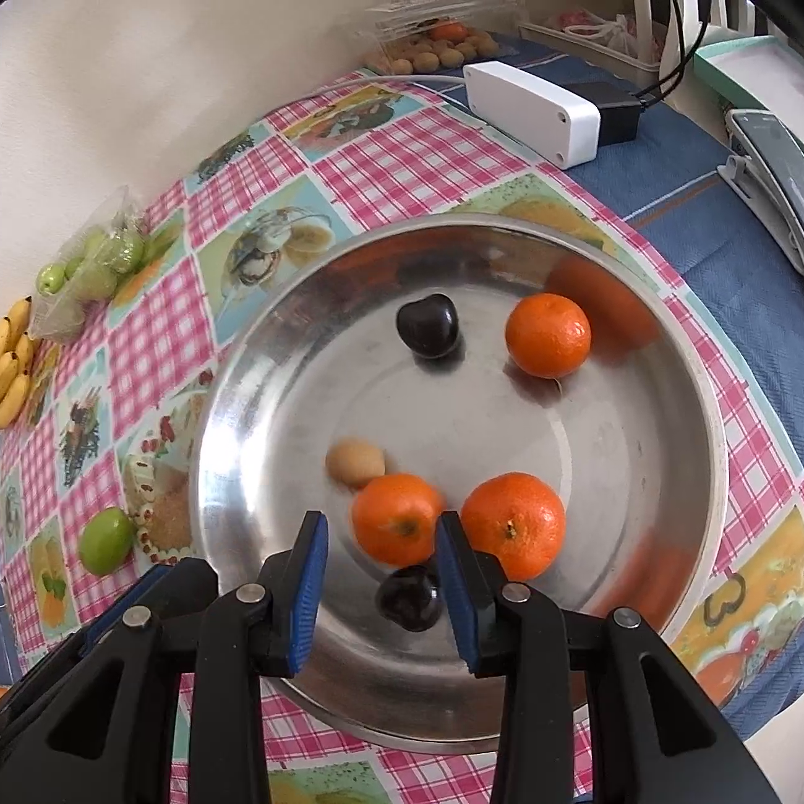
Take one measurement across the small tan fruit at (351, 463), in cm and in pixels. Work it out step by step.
Actual span ~ 2.8 cm
Endpoints: (329, 477), (379, 447)
Span in pixels = sqrt((379 - 329)**2 + (477 - 447)**2) = 58 px
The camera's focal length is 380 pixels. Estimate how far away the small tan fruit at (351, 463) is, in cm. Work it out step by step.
Depth = focal length * actual span / span in pixels = 380 * 2.8 / 58 = 18.3 cm
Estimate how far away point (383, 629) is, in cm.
15.5
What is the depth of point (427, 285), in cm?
18.5
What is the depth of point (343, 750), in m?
0.140
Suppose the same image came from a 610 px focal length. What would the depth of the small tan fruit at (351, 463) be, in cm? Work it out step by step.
Depth = focal length * actual span / span in pixels = 610 * 2.8 / 58 = 29.4 cm
